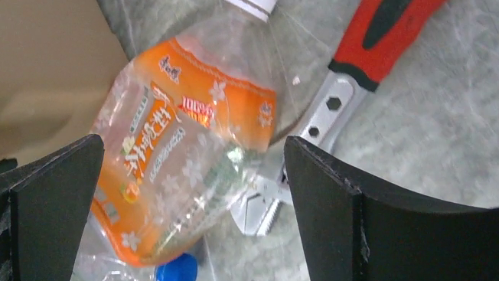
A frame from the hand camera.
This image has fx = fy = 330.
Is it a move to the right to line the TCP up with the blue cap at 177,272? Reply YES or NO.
NO
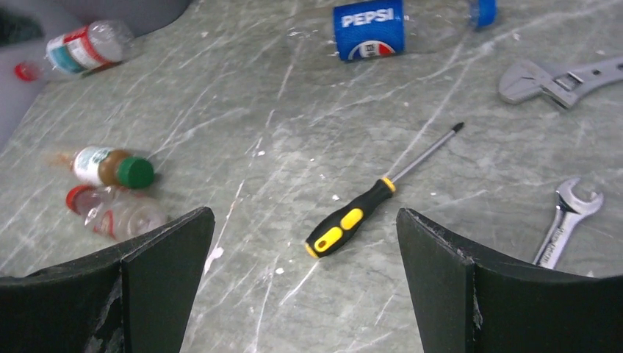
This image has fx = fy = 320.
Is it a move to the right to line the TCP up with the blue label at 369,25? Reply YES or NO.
YES
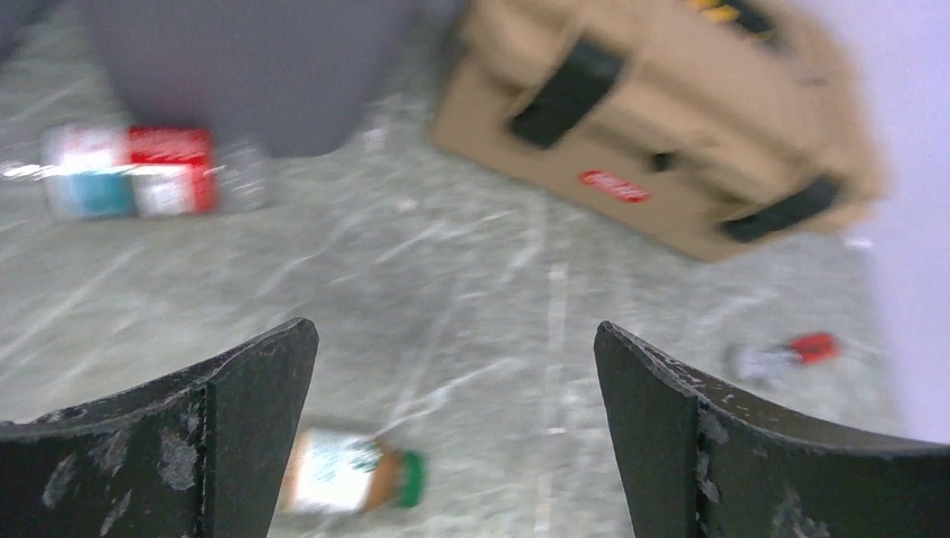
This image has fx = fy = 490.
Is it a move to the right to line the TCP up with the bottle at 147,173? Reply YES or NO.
NO
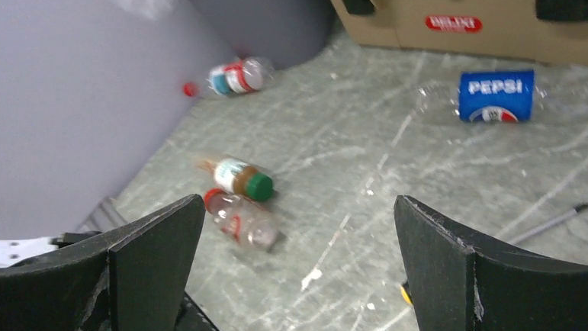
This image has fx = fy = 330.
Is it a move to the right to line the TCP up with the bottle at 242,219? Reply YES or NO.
NO
